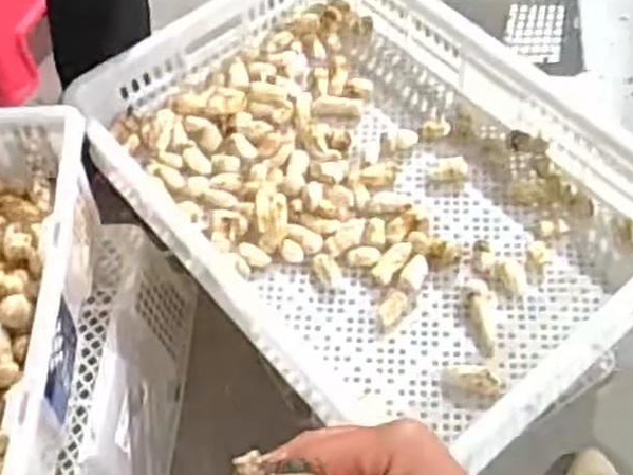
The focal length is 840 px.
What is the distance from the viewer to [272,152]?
98.8 centimetres

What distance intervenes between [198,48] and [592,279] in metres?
0.549

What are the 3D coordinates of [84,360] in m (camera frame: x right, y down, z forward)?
(-0.239, 0.125, 0.875)

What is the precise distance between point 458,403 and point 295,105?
42.1cm

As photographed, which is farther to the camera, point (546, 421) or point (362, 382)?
point (546, 421)

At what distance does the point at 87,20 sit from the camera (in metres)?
0.979

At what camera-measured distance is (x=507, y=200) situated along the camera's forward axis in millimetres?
940

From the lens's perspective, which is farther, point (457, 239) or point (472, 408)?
point (457, 239)

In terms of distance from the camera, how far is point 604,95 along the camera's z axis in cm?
128.5

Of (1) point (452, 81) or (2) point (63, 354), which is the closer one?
(2) point (63, 354)

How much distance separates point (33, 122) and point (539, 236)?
0.545 meters

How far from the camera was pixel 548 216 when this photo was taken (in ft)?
3.008

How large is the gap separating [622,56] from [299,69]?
57.5 cm

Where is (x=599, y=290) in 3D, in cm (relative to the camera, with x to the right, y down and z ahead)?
(29.2, 5.4, 86.1)

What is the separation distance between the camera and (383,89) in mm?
1053

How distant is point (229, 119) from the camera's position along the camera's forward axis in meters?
1.009

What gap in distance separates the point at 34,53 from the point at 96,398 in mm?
696

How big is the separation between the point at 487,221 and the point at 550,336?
0.154 m

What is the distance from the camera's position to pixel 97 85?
0.968 meters

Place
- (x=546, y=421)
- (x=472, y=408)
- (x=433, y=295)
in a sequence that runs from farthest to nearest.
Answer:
(x=546, y=421)
(x=433, y=295)
(x=472, y=408)

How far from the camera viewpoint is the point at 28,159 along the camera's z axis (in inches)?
34.95

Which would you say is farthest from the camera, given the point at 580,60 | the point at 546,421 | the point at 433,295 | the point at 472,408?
the point at 580,60

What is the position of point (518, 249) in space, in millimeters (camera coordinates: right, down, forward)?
(218, 12, 901)
